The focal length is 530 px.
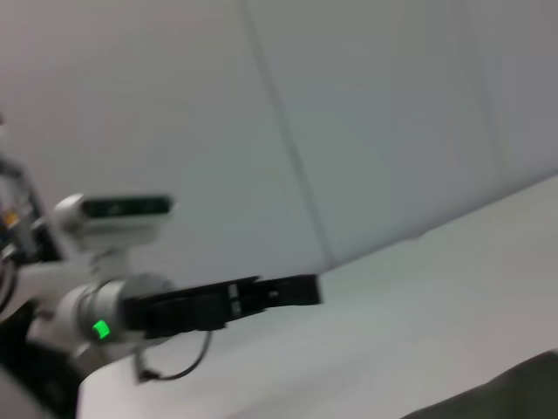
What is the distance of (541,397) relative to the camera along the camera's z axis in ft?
1.380

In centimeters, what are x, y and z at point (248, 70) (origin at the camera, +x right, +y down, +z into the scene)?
(-5.8, -22.8, 85.3)

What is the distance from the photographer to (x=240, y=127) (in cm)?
86.4

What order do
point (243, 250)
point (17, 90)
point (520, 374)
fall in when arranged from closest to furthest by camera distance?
1. point (520, 374)
2. point (17, 90)
3. point (243, 250)

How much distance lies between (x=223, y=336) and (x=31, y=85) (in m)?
0.461

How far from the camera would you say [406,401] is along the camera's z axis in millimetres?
485

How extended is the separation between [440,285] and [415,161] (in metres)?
0.314

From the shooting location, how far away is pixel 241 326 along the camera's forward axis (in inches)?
31.19

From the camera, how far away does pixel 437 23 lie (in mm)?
928

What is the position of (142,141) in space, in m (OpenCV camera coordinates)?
(-0.221, -0.109, 0.829)

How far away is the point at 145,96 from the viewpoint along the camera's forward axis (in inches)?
32.25

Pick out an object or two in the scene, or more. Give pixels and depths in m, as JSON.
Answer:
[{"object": "bench", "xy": [418, 315], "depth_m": 0.644}]

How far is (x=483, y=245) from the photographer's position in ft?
2.603

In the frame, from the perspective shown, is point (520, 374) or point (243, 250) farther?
point (243, 250)

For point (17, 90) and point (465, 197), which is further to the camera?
point (465, 197)

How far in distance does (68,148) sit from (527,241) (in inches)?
27.01

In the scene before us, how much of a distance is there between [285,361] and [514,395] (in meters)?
0.279

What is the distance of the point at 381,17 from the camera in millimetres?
899
